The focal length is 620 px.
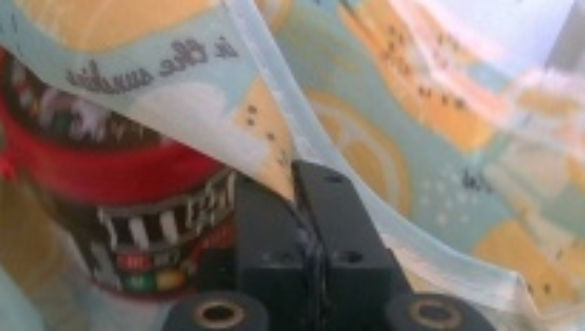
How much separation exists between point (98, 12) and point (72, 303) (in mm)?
100

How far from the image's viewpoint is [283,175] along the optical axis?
0.10 metres

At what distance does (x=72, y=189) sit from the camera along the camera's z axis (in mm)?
133

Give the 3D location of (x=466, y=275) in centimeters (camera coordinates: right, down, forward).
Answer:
(4.5, 2.9, 16.7)

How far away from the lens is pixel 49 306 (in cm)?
18.0

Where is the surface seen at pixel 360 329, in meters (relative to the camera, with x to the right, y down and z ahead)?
(0.008, 0.020, 0.077)

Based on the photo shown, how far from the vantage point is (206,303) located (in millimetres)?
71

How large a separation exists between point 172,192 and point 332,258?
0.212 feet

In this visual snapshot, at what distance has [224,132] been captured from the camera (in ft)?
0.33

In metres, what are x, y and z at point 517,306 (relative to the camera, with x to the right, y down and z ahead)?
(0.058, 0.037, 0.166)

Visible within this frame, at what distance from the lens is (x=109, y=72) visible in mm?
119

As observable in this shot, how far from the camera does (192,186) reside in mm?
136

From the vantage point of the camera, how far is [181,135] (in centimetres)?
10.4

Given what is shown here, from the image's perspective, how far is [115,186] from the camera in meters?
0.13

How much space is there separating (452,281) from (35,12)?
0.12m

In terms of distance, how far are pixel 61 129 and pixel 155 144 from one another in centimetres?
2.2
